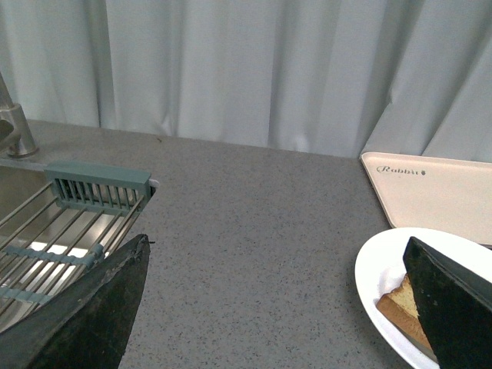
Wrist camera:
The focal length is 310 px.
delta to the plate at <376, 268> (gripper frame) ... 6.1 inches to the right, then 8.1 inches down, then 7.9 inches forward
